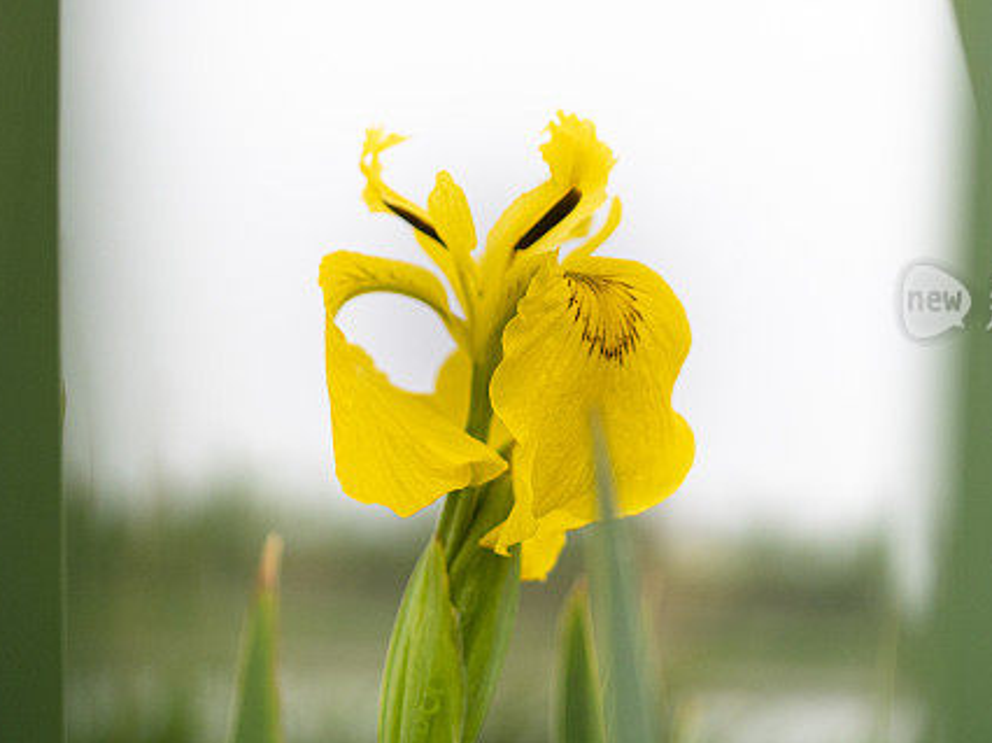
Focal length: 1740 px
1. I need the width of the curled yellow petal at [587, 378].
3.7 cm.
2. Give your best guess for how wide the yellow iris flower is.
7.0 cm.
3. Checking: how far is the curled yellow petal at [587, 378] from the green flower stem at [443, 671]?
6.1 cm.
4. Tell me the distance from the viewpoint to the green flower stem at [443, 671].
31.1 cm.
